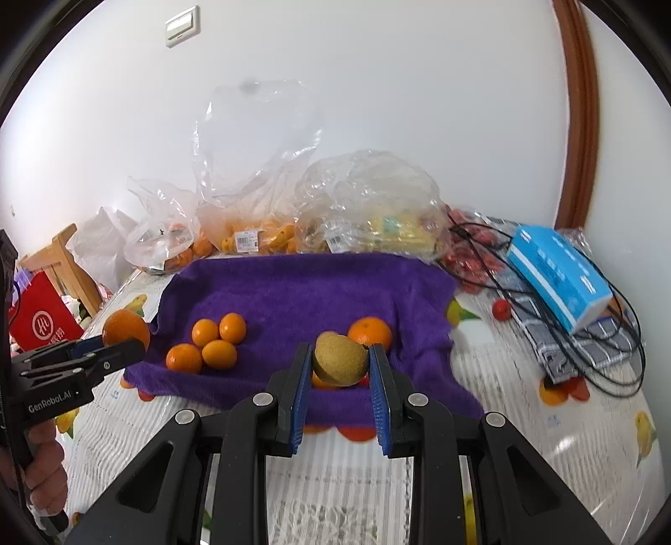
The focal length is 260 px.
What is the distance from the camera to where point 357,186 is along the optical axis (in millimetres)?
214

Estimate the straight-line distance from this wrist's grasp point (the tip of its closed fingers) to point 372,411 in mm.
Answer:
86

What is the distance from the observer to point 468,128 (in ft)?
1.201

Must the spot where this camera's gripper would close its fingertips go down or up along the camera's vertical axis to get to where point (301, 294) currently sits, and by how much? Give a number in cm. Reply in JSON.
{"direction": "up", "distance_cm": 2.4}

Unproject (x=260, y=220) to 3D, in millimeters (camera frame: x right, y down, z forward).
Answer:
(-126, -102, 385)

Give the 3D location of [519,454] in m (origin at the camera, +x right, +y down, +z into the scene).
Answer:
(0.049, 0.047, 0.047)

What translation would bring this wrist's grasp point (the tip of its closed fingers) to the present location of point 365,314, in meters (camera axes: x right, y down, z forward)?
(0.028, -0.003, 0.166)

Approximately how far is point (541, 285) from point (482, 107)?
33.3cm

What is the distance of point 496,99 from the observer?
1.038 feet

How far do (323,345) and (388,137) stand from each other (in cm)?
42.1

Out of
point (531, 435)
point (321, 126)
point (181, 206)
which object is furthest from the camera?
point (181, 206)

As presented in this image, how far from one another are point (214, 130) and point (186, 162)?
0.983 feet

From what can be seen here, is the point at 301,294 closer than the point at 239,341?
No

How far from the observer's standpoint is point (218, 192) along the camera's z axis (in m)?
0.234

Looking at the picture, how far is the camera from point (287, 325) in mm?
292

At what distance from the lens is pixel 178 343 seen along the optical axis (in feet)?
0.907

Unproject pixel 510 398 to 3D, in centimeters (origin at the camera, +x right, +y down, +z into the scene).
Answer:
(16.1, 10.8, 19.0)

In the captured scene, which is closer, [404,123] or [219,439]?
[219,439]

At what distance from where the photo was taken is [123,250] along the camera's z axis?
0.472m

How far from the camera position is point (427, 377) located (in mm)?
190

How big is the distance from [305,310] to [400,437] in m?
0.254

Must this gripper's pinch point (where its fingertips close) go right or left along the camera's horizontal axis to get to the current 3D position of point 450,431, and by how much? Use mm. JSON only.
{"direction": "right", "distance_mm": 30}

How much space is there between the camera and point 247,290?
35.2cm

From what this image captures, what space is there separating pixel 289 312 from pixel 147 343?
0.581 feet

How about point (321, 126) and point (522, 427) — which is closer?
point (522, 427)

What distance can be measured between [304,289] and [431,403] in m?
0.281

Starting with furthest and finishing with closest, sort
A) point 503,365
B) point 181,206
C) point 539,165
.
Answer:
1. point 539,165
2. point 181,206
3. point 503,365
